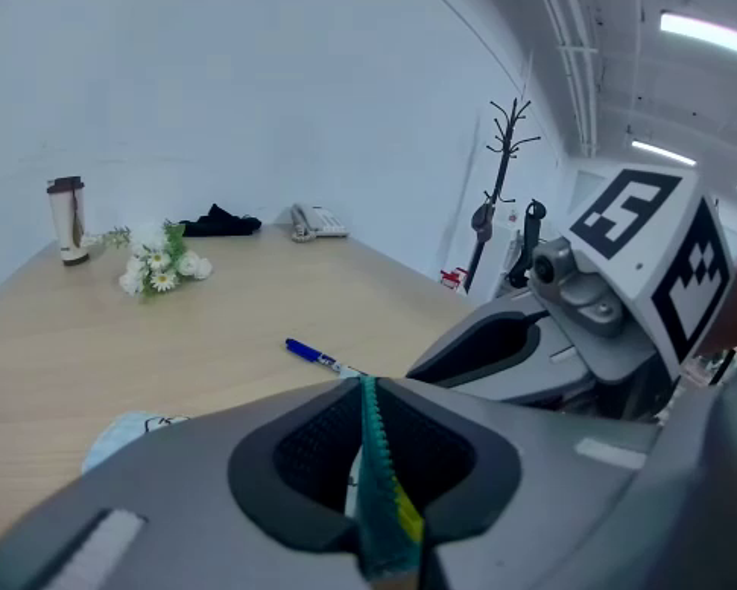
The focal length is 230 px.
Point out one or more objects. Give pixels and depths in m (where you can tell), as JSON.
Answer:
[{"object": "lidded tumbler", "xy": [70, 216]}, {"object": "white telephone", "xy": [319, 222], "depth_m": 0.738}, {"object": "black coat stand", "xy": [502, 168], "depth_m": 1.285}]

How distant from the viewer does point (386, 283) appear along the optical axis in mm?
503

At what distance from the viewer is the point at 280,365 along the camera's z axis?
251 mm

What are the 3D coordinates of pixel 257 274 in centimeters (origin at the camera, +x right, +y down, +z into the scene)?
(-22.4, -3.9, 43.6)

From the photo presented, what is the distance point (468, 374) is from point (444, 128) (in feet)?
4.908

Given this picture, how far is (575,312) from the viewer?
0.096m

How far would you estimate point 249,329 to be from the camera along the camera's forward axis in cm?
29.3

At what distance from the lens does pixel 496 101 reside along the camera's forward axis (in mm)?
1312

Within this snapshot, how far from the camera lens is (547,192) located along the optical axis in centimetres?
273.3

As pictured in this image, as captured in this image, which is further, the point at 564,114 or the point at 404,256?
the point at 564,114

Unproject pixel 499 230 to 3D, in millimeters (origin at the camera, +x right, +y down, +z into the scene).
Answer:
(1180, -566, 1836)

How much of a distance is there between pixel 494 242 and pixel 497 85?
136.5 cm

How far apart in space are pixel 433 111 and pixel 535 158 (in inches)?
81.91

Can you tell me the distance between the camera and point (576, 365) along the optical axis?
8.4cm

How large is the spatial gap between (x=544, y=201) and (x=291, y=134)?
3.682 meters

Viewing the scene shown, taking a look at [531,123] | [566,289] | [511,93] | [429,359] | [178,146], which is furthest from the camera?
[531,123]

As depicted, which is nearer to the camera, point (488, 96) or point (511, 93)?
point (488, 96)

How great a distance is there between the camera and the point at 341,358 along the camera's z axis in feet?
0.924
